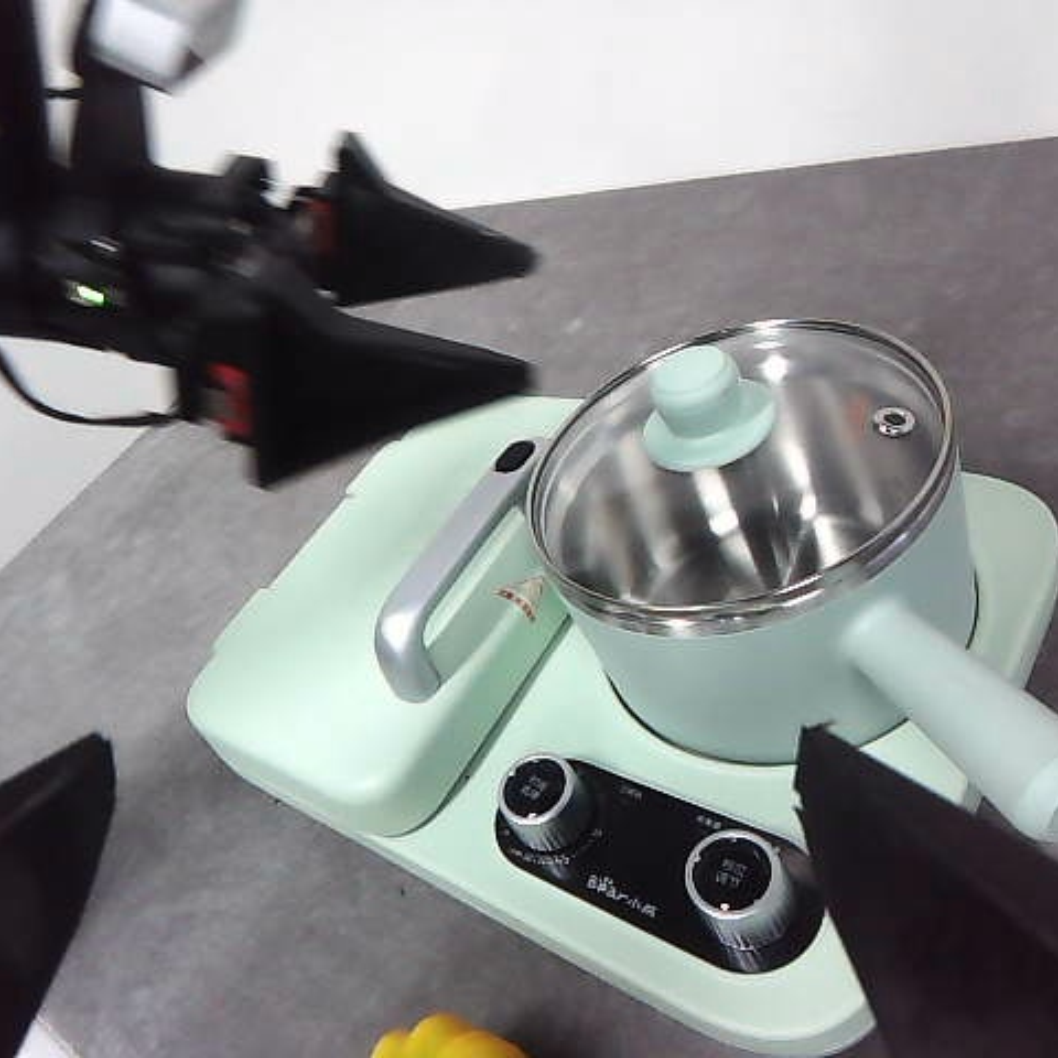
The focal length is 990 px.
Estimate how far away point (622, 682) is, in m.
0.397
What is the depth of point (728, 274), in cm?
72.6
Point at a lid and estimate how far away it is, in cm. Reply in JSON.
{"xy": [761, 463], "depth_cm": 36.1}
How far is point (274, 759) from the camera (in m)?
0.452
